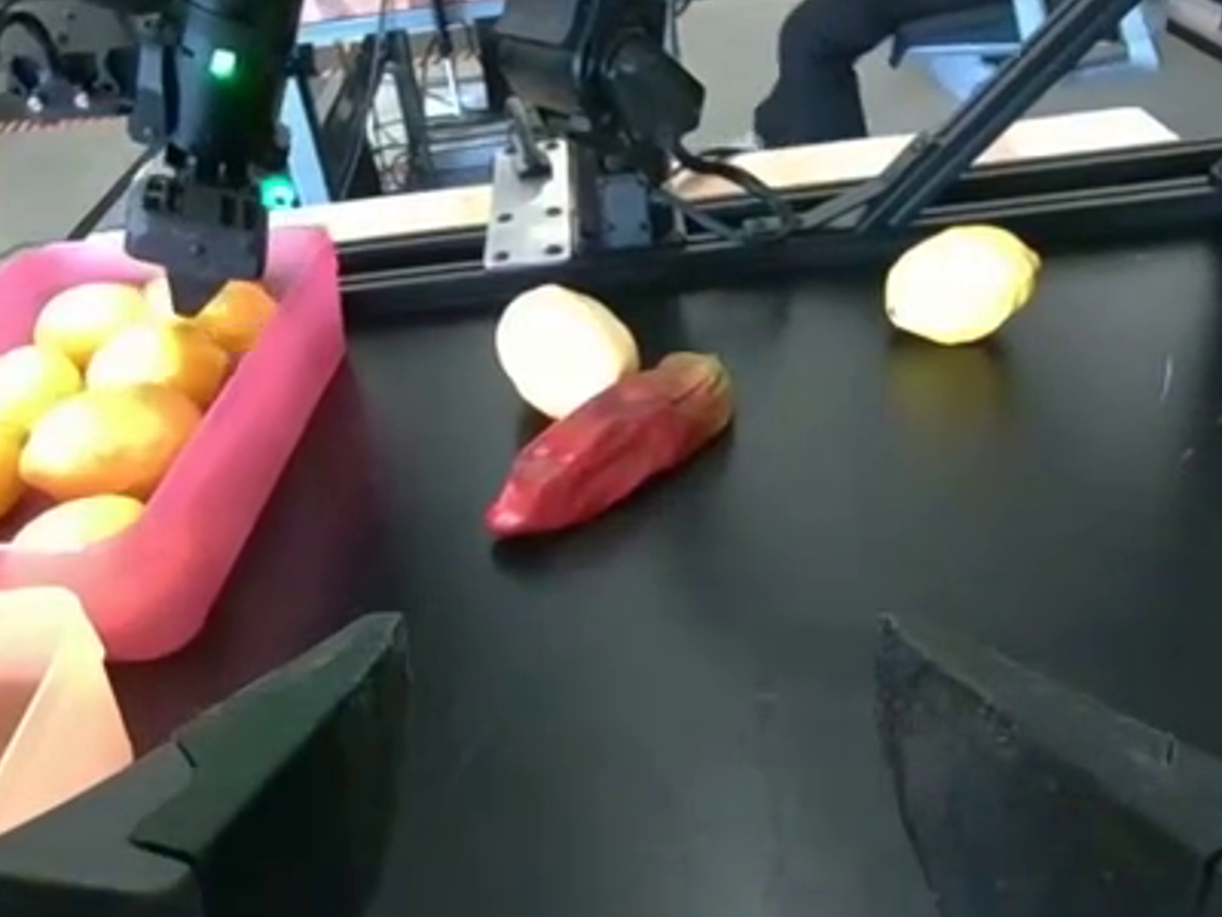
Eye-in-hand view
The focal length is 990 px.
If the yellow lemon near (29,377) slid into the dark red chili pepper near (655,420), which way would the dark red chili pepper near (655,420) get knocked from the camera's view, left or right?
right
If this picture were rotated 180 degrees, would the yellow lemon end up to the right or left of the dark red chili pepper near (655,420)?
right
